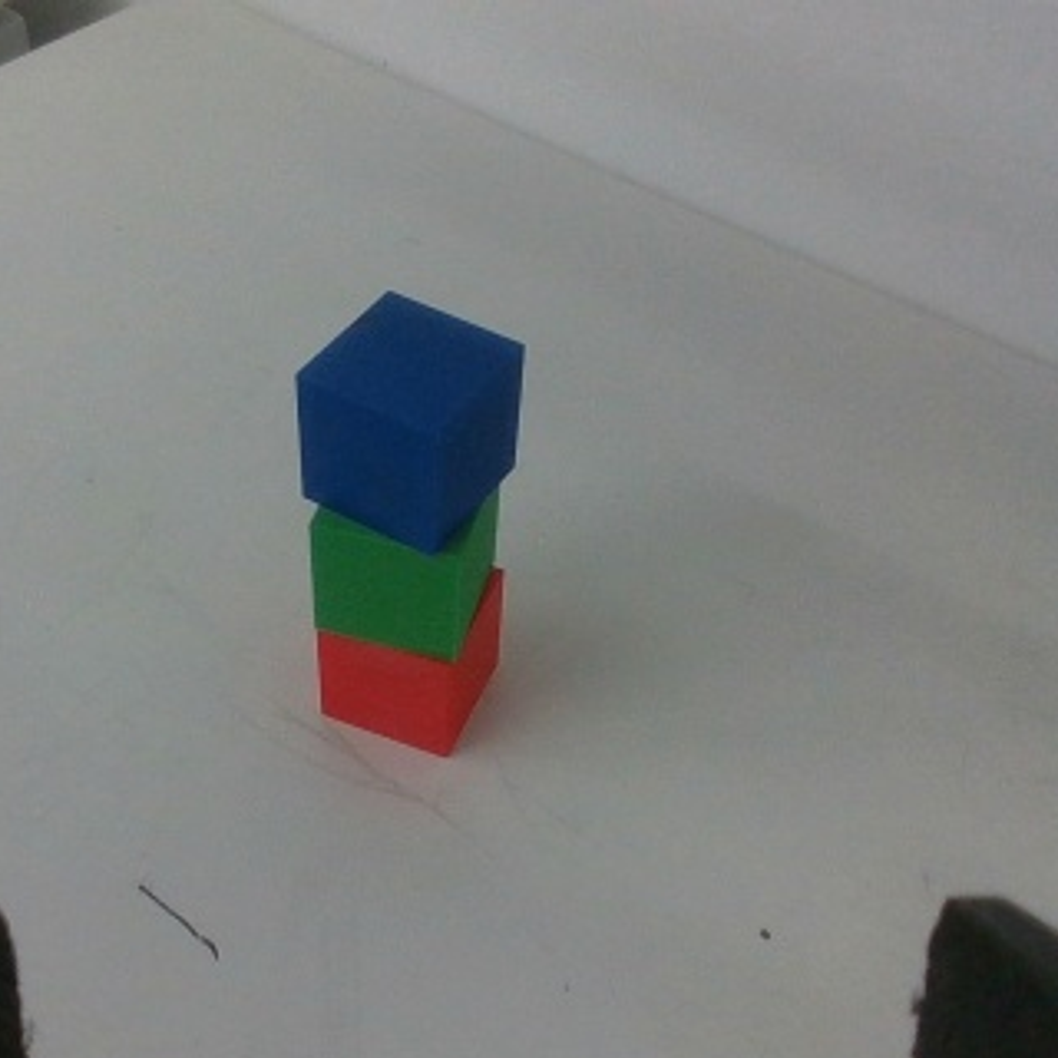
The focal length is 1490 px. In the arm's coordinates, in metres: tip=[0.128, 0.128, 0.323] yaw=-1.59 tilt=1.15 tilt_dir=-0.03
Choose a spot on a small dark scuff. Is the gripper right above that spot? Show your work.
Small dark scuff: pixel (176, 917)
Going straight down, the gripper lands: below the image
Error right in the image ≈ -0.071 m
Error up in the image ≈ 0.208 m
Image right, in the arm's axes = (cos(yaw), sin(yaw)) = (cos(-1.59), sin(-1.59)) = (-0.019, -1.000)
Image up, in the arm's axes = (-sin(yaw), cos(yaw)) = (1.000, -0.019)
Move = error right × image right + error up × image up = -0.071 × (-0.019, -1.000) + 0.208 × (1.000, -0.019) = (0.209, 0.067) m
Target = tip + move = (0.128, 0.128) + (0.209, 0.067) = (0.337, 0.195) m
Length of the move = √(0.209² + 0.067²) = 0.219 m
Lined up (within 0.02 m)? 0.219 ≥ 0.02, so no
